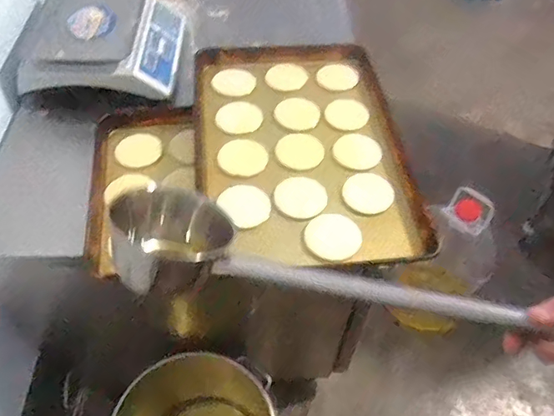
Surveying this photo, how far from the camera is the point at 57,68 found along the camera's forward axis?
1.049 meters

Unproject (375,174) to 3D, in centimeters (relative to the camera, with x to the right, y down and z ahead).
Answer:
(19.0, -6.6, 93.7)

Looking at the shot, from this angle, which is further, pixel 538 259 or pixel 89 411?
pixel 538 259

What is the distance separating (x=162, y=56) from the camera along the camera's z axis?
3.820 ft

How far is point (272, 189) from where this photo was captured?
928mm

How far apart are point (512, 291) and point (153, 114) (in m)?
1.240

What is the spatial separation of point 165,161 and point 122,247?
0.447 metres

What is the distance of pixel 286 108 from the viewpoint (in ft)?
3.401

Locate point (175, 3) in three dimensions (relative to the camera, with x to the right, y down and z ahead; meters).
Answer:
(-0.277, -0.562, 1.342)

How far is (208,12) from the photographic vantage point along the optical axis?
131.8cm

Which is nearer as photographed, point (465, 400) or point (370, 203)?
point (370, 203)

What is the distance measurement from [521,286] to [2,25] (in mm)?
1617

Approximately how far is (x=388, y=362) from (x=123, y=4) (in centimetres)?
125.8

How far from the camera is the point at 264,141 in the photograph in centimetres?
98.4

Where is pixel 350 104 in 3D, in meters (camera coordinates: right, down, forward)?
(0.161, -0.226, 1.062)

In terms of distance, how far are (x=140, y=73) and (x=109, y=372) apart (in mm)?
818

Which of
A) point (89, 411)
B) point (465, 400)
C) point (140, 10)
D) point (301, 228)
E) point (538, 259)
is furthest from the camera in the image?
point (538, 259)

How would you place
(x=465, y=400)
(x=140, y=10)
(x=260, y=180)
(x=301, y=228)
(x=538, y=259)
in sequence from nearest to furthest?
(x=301, y=228)
(x=260, y=180)
(x=140, y=10)
(x=465, y=400)
(x=538, y=259)

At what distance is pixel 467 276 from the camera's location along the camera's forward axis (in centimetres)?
160.5

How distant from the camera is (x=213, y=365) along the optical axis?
144.4cm

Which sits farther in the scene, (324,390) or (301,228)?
(324,390)

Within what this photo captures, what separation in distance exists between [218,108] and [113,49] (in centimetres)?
29.0

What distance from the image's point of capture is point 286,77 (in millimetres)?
1099
